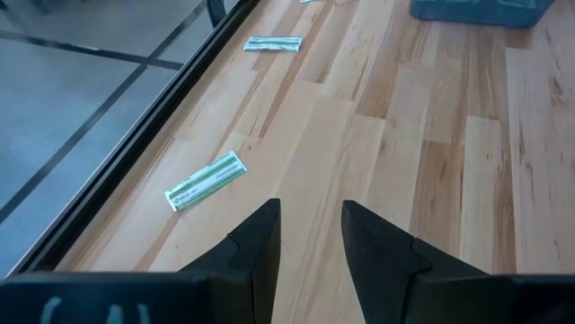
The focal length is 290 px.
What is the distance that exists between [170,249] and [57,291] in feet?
0.91

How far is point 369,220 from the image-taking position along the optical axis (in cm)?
8.8

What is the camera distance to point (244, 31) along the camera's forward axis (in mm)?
497

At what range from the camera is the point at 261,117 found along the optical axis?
0.38 metres

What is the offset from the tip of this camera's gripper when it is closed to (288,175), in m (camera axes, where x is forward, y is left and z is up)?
(0.211, 0.011, 0.007)

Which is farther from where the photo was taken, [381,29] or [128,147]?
[381,29]

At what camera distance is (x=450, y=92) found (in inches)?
14.35

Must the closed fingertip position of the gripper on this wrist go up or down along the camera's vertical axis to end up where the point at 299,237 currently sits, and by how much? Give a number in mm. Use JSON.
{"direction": "down", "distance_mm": 50}

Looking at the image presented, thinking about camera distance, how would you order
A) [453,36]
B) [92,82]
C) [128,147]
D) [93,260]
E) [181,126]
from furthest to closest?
[92,82] > [453,36] > [181,126] > [128,147] > [93,260]

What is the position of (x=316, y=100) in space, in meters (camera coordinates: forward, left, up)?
(0.383, -0.036, 0.085)

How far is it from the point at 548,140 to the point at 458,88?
0.11 metres

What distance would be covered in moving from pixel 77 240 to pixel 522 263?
42.6cm

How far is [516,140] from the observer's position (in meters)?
0.31

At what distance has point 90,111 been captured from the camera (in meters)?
1.87

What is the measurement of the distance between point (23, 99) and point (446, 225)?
9.008 ft

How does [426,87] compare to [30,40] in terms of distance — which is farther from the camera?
[30,40]

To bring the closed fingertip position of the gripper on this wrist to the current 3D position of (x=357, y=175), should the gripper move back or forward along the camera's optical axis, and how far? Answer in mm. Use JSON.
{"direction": "forward", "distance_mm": 201}

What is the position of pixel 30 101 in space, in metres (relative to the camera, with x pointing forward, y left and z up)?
(2.016, 1.813, 0.444)

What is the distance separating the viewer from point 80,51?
2316 mm

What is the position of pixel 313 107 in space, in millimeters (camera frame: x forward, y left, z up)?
(376, -30, 74)

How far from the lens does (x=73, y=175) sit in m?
1.57

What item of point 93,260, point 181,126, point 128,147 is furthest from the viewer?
point 181,126

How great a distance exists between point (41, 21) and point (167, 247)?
355.7 centimetres

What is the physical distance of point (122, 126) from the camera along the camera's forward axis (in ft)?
5.72

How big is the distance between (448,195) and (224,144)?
0.834ft

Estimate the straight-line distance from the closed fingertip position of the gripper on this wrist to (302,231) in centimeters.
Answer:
17.8

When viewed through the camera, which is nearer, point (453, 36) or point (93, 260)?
point (93, 260)
